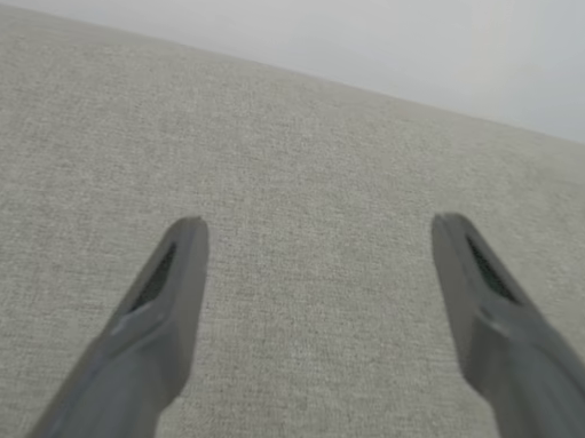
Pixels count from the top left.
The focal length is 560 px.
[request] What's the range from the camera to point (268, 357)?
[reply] 8.6 in.
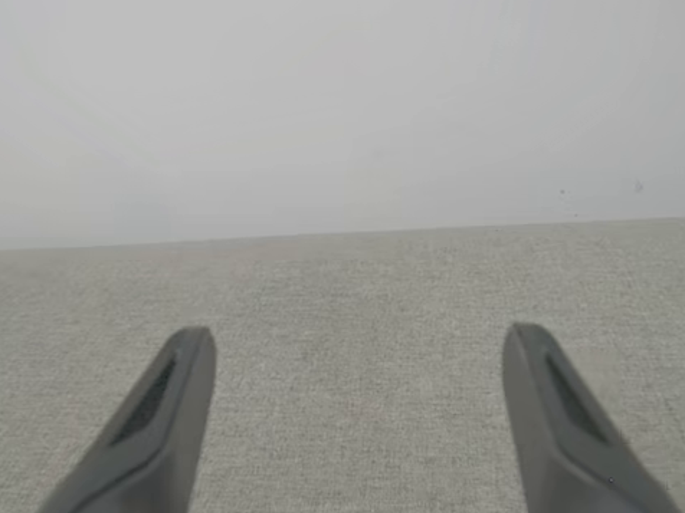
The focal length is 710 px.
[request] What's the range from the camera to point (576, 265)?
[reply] 15.4 in.
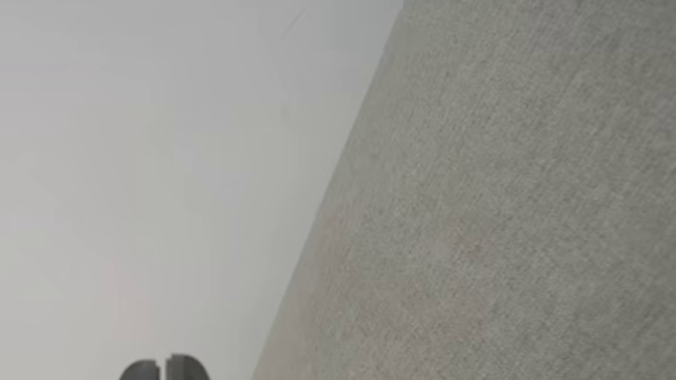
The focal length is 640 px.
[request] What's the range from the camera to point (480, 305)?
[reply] 9.6 in.
